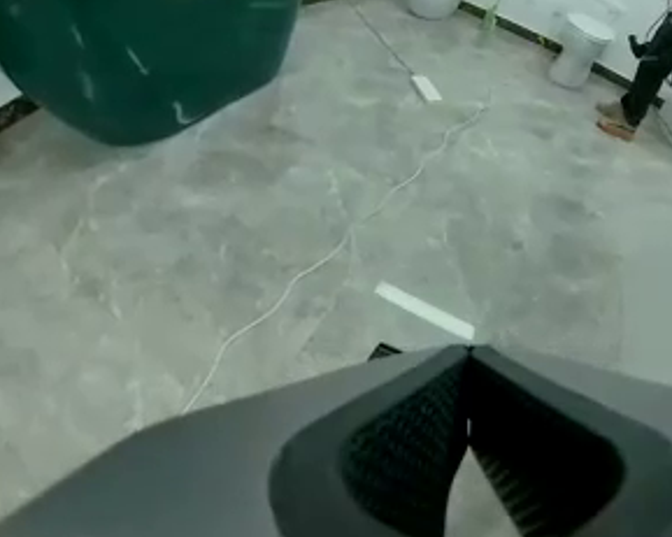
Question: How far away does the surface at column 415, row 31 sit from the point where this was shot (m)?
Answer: 1.941 m

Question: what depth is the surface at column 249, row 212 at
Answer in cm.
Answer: 106.0 cm

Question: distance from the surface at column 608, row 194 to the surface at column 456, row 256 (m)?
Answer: 0.878 m

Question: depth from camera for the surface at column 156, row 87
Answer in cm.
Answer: 99.6 cm

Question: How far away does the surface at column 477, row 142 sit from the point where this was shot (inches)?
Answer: 52.0 in

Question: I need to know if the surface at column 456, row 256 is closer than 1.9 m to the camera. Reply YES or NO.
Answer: YES

